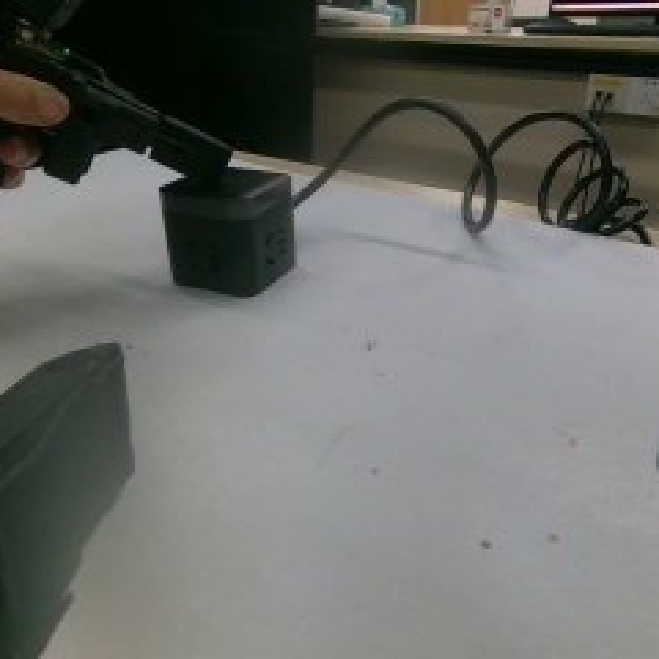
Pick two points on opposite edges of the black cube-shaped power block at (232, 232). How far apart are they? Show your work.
Physical span ≈ 7.1 cm
Endpoints: (166, 232), (292, 232)
Apparent span = 292 − 166 = 126 px
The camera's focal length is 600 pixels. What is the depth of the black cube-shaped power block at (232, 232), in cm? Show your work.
Depth = focal length × physical span ÷ apparent span = 600 × 7.1 ÷ 126 = 33.8 cm
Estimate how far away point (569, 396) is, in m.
0.25
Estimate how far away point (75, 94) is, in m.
0.27
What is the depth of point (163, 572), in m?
0.18
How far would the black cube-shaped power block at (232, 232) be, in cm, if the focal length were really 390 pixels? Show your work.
Depth = focal length × physical span ÷ apparent span = 390 × 7.1 ÷ 126 = 22.0 cm
